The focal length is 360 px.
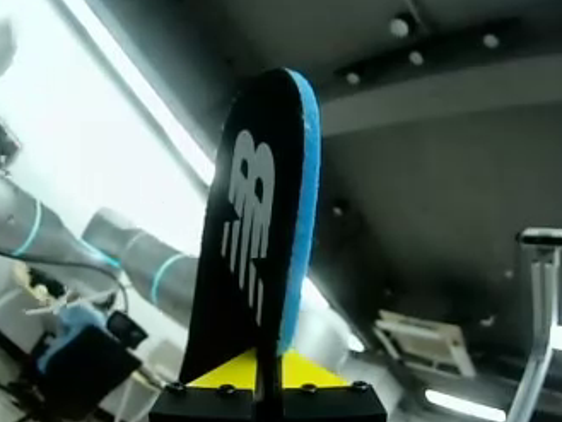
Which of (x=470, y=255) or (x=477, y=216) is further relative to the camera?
(x=470, y=255)

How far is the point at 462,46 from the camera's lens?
173.1 centimetres

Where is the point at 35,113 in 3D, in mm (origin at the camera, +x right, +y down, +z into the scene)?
(-2028, -811, 2406)

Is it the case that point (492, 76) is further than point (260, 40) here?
No

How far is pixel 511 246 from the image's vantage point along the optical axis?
249.4 cm

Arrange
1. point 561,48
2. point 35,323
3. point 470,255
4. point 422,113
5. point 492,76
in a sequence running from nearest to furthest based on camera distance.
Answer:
1. point 561,48
2. point 492,76
3. point 422,113
4. point 35,323
5. point 470,255

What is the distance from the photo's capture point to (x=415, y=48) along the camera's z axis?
205.1 cm

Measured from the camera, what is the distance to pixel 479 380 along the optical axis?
3.589 m

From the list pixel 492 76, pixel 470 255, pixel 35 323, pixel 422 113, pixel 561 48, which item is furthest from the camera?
pixel 470 255

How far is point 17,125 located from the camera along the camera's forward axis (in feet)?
7.591

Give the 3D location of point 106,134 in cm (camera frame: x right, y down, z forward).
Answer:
(-151.3, -67.2, 283.7)

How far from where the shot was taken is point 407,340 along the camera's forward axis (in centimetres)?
364.7

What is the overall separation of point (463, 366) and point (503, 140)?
249.7cm

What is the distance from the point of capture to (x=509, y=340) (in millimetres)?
3148

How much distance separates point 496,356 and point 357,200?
8.165 ft

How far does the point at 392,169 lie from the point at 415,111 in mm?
956

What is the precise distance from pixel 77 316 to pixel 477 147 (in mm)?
2771

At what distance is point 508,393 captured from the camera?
136.43 inches

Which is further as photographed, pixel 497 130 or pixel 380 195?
pixel 380 195

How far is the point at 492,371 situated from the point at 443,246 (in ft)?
5.954

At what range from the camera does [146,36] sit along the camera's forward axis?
2757 millimetres

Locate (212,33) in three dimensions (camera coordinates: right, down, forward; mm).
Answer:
(-632, -1668, 3055)

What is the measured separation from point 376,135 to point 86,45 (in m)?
2.652
